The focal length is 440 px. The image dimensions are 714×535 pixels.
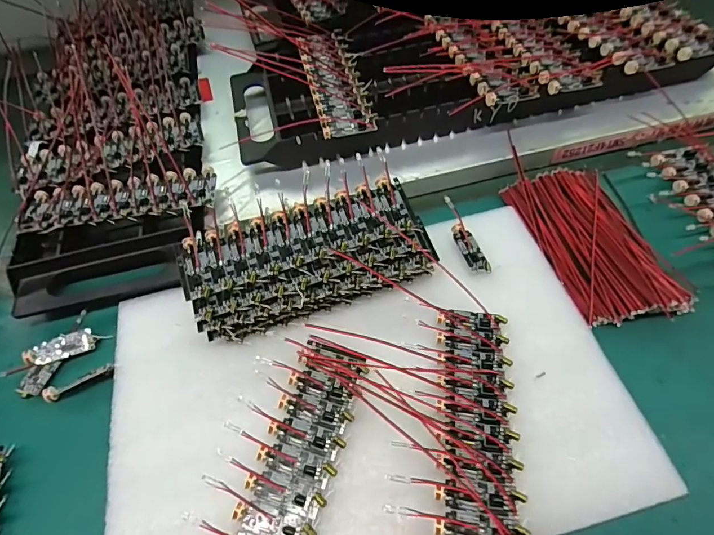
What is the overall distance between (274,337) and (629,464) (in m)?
0.224

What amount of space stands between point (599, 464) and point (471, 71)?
0.318 m

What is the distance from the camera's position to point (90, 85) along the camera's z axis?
463 millimetres

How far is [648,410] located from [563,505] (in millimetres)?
83

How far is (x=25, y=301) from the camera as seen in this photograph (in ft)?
1.092

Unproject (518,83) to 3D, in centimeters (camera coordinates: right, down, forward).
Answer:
(13.8, -15.8, 37.8)

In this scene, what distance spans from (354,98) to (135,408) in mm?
295

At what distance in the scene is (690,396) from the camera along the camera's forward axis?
276 mm

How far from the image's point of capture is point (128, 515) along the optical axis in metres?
0.247

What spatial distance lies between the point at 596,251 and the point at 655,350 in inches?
3.02

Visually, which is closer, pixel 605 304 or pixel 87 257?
pixel 605 304

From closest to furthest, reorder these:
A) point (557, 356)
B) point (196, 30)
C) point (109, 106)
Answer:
point (557, 356)
point (109, 106)
point (196, 30)

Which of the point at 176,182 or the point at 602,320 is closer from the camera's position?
the point at 602,320

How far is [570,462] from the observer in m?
0.255

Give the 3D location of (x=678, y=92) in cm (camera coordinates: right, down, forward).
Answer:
(30.4, -16.6, 41.8)

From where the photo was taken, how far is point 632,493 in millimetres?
244

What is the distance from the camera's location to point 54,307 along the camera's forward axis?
335mm

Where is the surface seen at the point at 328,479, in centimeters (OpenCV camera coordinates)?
(-1.6, 12.2, 25.4)

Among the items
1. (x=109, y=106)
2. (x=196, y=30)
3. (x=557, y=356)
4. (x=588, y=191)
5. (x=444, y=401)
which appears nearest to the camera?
(x=444, y=401)

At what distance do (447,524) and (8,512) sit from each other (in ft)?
0.847

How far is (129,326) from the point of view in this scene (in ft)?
1.055

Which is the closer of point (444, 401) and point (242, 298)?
point (444, 401)

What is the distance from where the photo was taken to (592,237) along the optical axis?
0.331m
